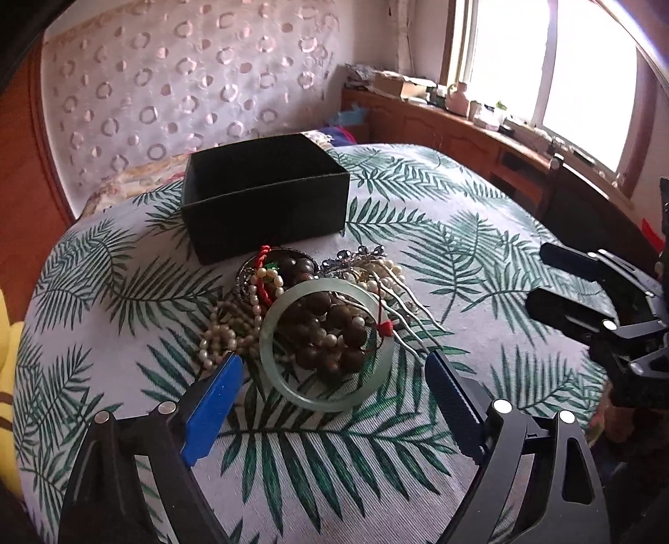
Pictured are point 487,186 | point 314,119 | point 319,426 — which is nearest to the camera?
point 319,426

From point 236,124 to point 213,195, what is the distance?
6.231ft

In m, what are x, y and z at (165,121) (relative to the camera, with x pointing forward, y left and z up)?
(1.290, 1.232, 1.193)

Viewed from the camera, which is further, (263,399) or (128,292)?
(128,292)

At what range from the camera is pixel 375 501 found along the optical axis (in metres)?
0.092

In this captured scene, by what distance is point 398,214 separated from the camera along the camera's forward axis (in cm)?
25.2

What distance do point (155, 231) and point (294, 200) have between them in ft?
0.533

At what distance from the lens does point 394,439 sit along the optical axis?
11.6 centimetres

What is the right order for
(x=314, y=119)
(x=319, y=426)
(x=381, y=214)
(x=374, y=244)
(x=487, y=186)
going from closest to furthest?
(x=319, y=426)
(x=374, y=244)
(x=381, y=214)
(x=487, y=186)
(x=314, y=119)

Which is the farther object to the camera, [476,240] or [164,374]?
[476,240]

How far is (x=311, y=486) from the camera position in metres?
0.097

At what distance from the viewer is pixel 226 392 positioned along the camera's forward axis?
0.092m

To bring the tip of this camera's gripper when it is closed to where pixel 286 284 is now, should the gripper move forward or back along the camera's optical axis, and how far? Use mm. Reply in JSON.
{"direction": "forward", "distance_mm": 24}

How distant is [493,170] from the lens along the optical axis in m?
1.029

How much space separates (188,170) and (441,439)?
11.11 inches

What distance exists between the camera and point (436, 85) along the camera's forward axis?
4.397ft

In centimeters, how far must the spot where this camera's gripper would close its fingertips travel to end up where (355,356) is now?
1.3

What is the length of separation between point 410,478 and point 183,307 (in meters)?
0.179

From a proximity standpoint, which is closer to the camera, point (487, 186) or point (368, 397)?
point (368, 397)

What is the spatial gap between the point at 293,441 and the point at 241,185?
10.05 inches

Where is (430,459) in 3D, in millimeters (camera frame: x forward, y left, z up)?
(107, -52, -93)

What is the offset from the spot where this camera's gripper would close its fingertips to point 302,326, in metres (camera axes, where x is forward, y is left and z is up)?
(0.008, 0.017, 0.012)

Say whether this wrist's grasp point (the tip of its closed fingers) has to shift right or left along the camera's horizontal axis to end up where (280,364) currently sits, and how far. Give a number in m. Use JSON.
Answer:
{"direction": "left", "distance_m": 0.031}

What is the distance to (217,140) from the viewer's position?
5.362 ft

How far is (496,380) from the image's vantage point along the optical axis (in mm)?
137

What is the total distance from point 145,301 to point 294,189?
14.4 cm

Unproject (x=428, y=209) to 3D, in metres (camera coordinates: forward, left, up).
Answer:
(0.266, -0.106, 0.085)
